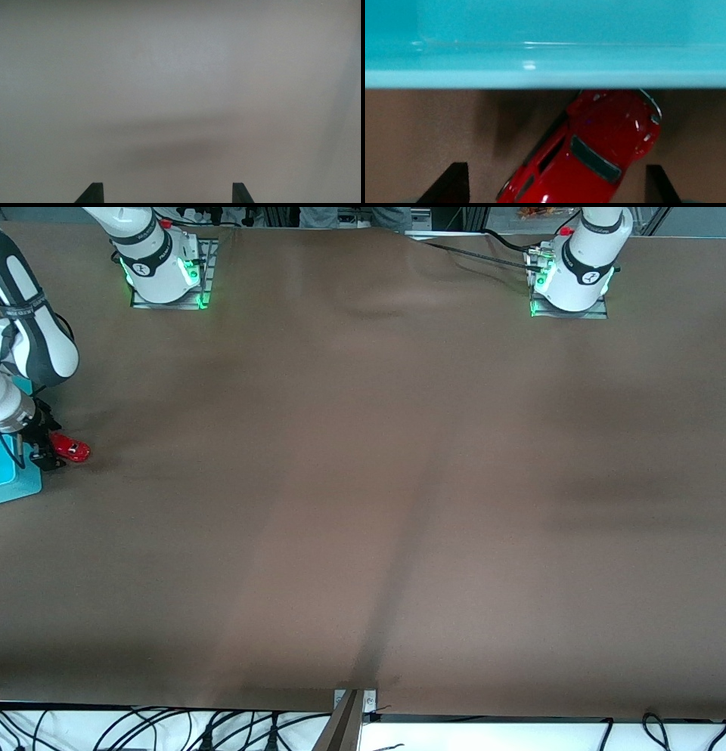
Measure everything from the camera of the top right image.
<question>How far are the tips of the gripper jaws from the red beetle toy near 582,173, in cm?</question>
<answer>2</answer>
